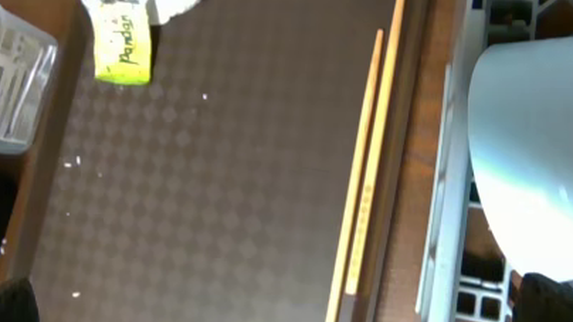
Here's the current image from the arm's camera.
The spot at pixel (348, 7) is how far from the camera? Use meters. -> 0.337
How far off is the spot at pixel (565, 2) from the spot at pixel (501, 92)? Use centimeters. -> 14.5
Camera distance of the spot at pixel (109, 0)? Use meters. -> 0.373
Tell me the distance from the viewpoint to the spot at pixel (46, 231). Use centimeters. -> 39.1
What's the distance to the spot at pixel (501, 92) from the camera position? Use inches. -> 7.5
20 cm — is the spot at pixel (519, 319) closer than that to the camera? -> yes
